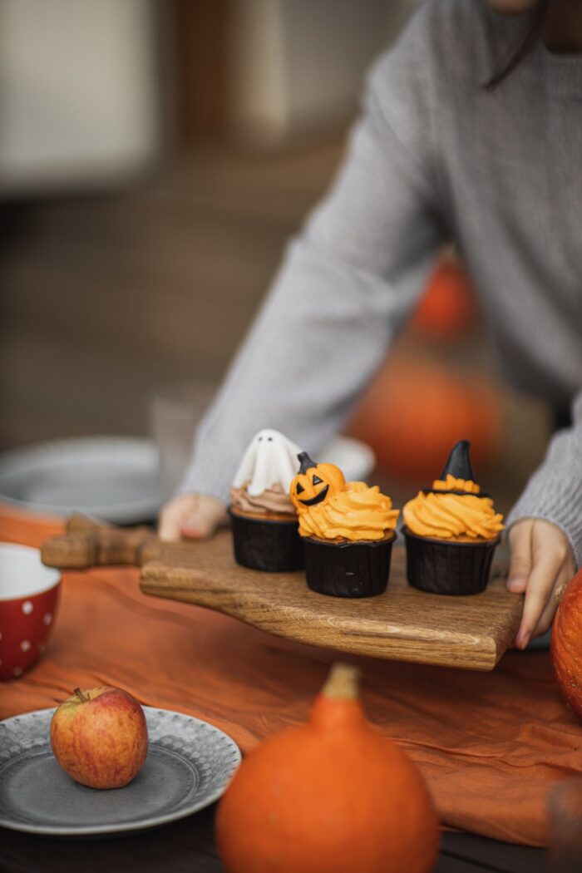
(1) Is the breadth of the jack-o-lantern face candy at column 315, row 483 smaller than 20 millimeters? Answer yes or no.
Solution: no
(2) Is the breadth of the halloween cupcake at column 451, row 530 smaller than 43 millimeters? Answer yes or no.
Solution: no
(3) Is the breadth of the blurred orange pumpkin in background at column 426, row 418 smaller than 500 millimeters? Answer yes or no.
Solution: yes
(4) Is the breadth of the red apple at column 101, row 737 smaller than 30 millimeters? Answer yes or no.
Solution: no
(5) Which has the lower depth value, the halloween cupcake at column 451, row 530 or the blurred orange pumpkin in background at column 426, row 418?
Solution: the halloween cupcake
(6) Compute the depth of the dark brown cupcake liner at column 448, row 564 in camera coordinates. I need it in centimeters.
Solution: 115.4 centimeters
